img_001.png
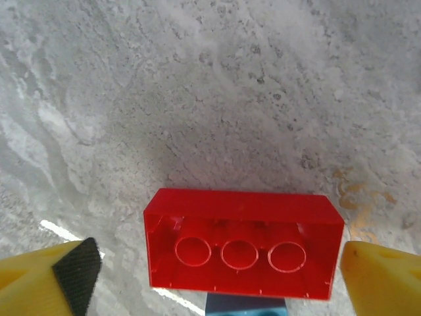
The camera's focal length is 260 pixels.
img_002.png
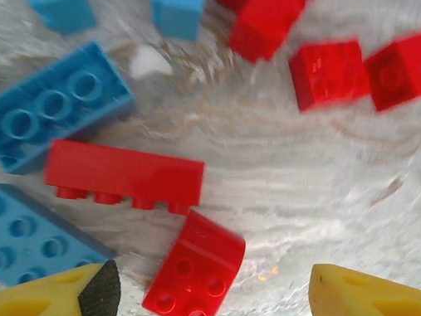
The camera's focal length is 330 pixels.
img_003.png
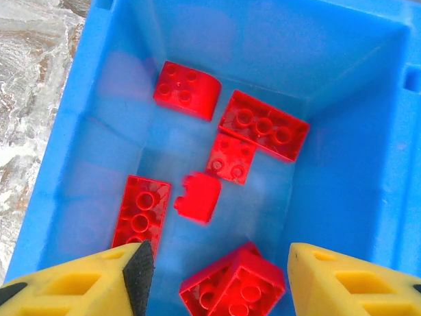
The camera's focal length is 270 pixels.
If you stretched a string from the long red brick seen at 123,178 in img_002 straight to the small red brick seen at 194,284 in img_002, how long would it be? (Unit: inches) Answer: 2.2
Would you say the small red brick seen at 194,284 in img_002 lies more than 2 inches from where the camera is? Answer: yes
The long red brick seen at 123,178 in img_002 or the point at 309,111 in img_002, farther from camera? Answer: point at 309,111 in img_002
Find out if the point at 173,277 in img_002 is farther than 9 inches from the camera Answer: no
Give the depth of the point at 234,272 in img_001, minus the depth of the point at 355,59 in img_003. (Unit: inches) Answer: -2.3
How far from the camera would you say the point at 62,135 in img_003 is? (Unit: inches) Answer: 4.3
